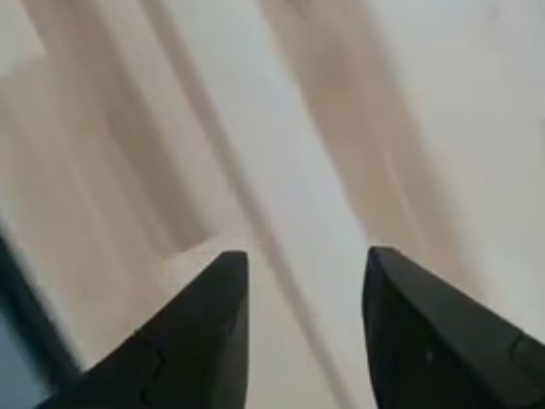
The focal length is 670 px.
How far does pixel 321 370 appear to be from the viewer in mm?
324

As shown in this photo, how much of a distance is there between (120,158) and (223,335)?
0.22 meters

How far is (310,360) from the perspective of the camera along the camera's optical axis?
322mm

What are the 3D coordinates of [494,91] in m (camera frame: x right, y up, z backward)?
(0.096, 0.049, -0.292)

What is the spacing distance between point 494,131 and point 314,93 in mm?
81

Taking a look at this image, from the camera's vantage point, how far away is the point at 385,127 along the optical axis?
0.29 metres

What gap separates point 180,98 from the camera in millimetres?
282

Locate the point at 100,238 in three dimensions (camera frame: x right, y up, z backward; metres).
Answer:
(-0.077, -0.015, -0.297)

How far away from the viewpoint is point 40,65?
27.3 centimetres

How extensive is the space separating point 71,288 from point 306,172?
118 millimetres

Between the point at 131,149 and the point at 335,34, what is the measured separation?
0.10 meters

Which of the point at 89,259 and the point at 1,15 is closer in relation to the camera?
the point at 1,15

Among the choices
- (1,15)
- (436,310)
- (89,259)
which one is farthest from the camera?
(89,259)

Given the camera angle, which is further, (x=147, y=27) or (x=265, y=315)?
(x=265, y=315)

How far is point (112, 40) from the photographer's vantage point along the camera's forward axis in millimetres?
273

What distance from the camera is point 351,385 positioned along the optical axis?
32.7 cm

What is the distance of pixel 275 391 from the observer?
0.33 m

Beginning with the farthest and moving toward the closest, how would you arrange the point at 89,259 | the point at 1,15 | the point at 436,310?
the point at 89,259 > the point at 1,15 > the point at 436,310

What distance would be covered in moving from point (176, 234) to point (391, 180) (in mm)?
98

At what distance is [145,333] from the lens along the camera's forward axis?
0.248 feet

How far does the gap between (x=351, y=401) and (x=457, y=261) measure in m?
0.09

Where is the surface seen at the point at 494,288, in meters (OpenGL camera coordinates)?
(0.103, -0.038, -0.318)

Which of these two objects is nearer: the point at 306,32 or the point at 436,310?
the point at 436,310
